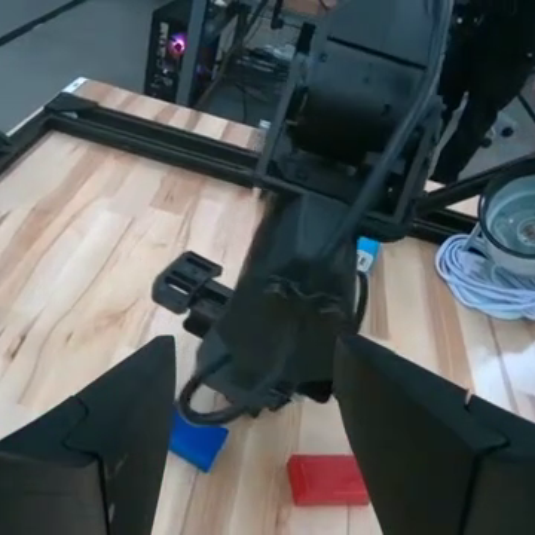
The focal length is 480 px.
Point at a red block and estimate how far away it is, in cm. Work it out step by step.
Position in the image: (324, 476)
Endpoints: (327, 456), (328, 505)
Apparent span = √((328 − 327)² + (505 − 456)²) = 49 px
True span ≈ 3.6 cm
Distance = focal length × true span ÷ apparent span = 480 × 3.6 ÷ 49 = 35.3 cm
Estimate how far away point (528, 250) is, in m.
0.55
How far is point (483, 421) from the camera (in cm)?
6.6
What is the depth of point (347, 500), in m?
0.37
